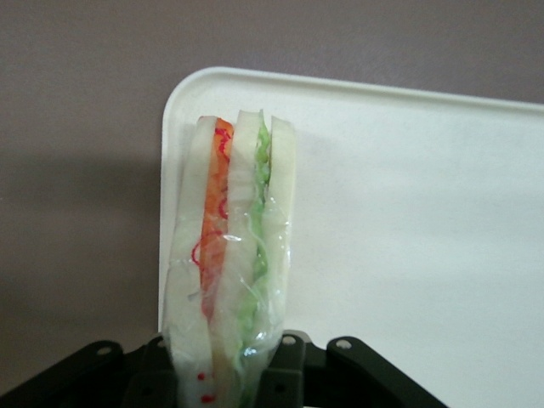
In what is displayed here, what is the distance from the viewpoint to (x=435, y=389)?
25.2 cm

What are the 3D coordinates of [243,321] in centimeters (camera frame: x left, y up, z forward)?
(1.0, -3.6, 10.5)

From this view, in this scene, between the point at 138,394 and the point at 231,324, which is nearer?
the point at 138,394

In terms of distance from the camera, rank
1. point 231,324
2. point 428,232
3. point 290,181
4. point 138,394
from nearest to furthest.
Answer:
point 138,394
point 231,324
point 290,181
point 428,232

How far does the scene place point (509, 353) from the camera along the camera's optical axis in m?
0.25

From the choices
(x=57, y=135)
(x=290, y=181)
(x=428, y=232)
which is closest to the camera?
(x=290, y=181)

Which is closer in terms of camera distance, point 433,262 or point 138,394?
point 138,394

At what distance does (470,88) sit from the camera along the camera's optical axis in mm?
213

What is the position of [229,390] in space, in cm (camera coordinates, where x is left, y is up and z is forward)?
(1.3, -5.5, 9.8)

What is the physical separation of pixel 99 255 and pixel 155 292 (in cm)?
4.3

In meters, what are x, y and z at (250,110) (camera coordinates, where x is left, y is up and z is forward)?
(0.015, 0.059, 0.201)

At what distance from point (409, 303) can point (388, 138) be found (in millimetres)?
118

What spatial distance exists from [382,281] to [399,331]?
4.2cm

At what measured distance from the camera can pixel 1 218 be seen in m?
0.20

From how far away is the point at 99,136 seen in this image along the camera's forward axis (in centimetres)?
19.9

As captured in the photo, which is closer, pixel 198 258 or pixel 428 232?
pixel 198 258

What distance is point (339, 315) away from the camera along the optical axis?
0.23 meters

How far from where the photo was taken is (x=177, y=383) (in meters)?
0.09

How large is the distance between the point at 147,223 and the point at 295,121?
0.11 m

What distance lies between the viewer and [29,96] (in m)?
0.19

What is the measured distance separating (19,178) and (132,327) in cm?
11.8

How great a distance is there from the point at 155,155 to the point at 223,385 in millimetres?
148

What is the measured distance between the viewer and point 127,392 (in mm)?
85
